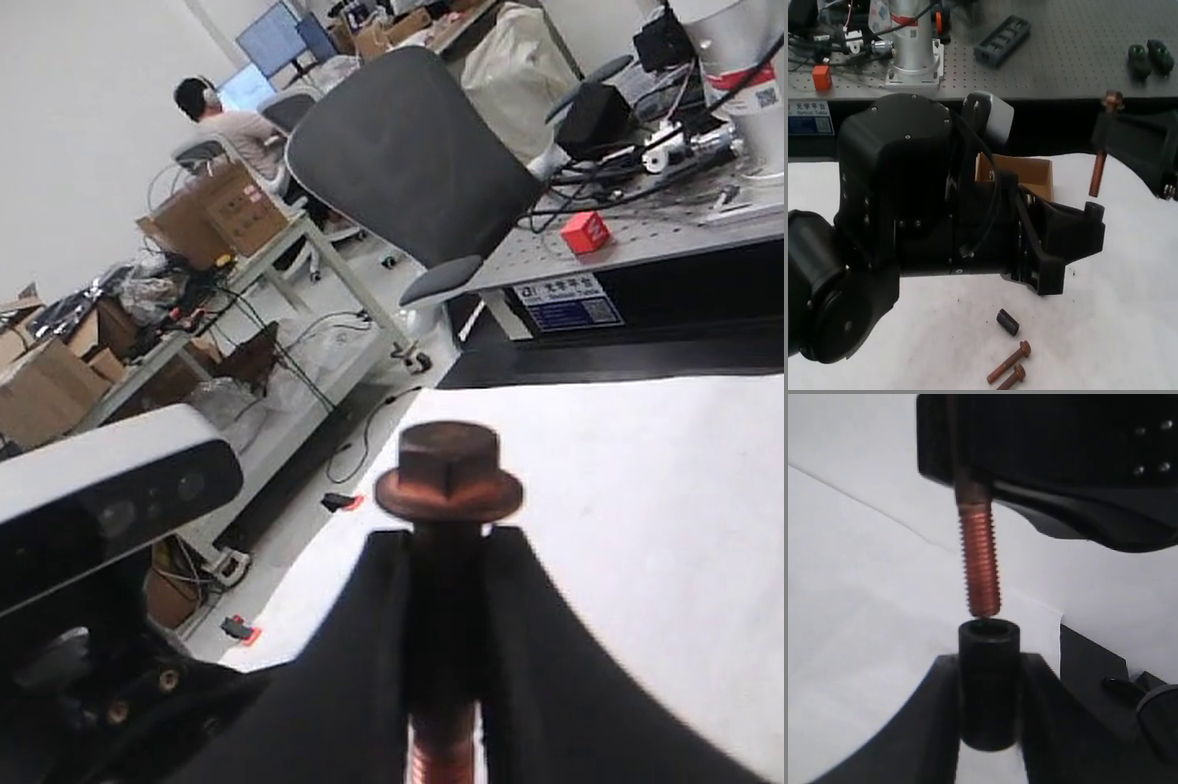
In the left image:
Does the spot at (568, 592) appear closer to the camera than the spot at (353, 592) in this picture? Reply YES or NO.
NO.
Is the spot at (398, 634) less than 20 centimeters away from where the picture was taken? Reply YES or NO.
YES.
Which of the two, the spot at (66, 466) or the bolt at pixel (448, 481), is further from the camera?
The spot at (66, 466) is further.
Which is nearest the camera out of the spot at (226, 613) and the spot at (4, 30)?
That would be the spot at (226, 613).
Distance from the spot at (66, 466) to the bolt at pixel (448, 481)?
I get 18.9 centimeters.
